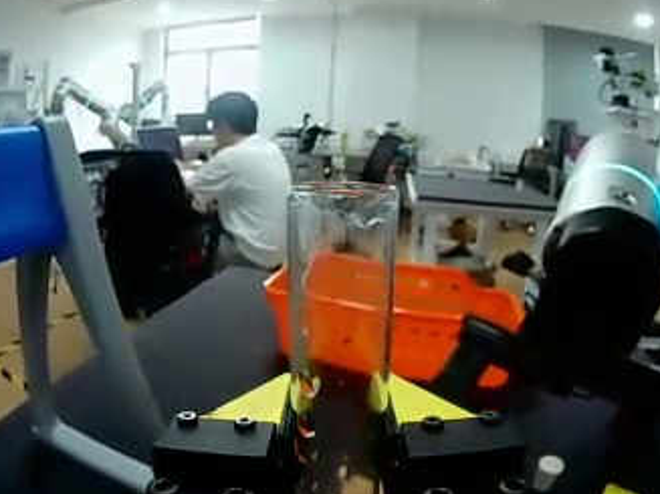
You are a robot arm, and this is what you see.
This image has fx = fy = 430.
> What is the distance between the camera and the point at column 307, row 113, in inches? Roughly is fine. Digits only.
187
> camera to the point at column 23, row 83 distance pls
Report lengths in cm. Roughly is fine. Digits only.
355
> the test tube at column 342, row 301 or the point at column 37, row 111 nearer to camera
test tube at column 342, row 301
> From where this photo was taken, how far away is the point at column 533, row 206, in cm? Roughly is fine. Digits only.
168
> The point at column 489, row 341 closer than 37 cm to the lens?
yes
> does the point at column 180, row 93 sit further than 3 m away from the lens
yes
